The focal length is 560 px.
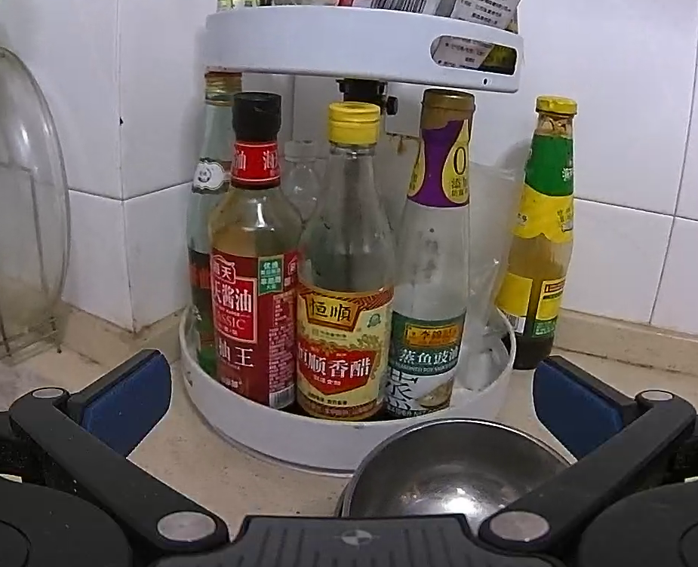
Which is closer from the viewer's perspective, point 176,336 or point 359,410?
point 359,410

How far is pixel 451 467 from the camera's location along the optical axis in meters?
0.257

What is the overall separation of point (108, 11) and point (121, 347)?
11.93 inches

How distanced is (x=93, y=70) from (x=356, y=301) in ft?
0.993

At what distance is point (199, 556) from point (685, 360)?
62.0cm

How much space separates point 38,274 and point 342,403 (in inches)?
12.50

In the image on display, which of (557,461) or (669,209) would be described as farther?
(669,209)

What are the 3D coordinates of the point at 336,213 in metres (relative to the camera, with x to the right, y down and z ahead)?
(-0.007, -0.043, 0.342)

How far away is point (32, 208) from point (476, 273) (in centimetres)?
39.5

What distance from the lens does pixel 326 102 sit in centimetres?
62.3

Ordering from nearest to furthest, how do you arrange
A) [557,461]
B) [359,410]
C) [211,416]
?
1. [557,461]
2. [359,410]
3. [211,416]

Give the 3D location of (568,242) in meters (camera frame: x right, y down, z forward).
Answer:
(0.209, -0.036, 0.508)

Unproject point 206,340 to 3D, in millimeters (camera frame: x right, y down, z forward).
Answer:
(-117, 48, 452)

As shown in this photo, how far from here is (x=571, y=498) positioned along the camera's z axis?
0.220 ft

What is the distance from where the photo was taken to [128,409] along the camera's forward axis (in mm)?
116

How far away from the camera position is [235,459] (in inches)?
16.41

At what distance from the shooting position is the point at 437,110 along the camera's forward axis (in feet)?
1.129

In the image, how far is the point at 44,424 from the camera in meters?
0.084

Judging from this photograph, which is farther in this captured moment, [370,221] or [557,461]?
[370,221]

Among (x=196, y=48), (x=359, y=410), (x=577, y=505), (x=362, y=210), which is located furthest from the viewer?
(x=196, y=48)

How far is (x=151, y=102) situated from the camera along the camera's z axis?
0.453 metres

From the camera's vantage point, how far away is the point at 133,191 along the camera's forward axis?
1.527 feet

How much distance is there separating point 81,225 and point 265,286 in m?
0.241
